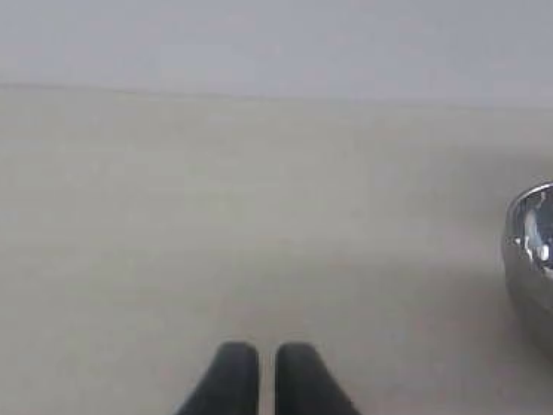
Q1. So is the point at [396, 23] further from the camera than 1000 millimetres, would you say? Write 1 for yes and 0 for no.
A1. 0

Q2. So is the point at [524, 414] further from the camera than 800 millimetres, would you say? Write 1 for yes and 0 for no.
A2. 0

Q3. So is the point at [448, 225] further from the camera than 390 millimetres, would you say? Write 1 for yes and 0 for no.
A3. 1

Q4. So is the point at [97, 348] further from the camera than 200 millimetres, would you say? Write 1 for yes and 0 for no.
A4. 1

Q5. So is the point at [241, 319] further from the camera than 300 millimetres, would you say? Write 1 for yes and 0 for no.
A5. 1

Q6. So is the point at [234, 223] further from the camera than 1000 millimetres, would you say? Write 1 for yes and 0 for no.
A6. 0

